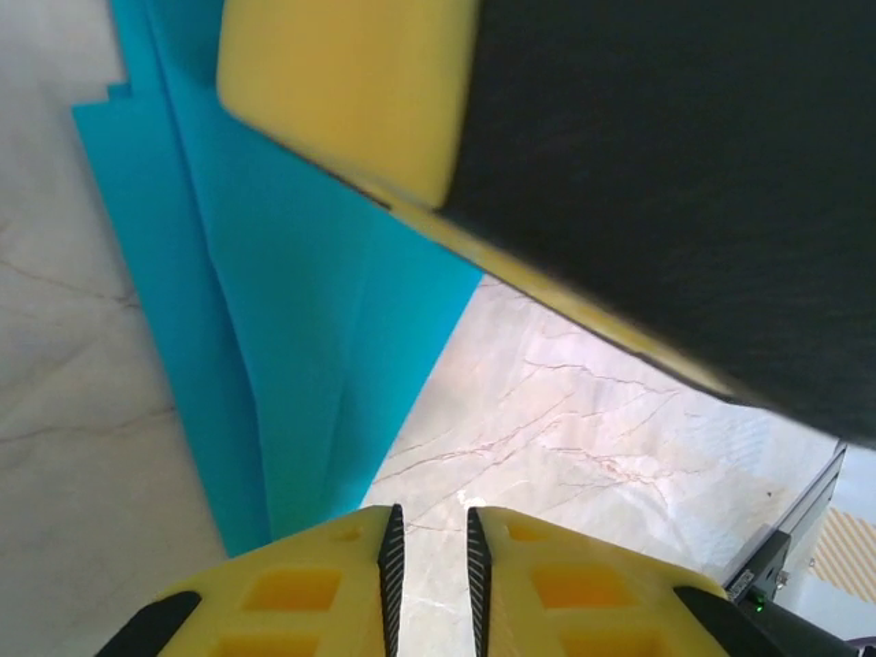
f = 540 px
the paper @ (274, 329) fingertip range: 4 centimetres.
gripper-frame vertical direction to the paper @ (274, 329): Up.
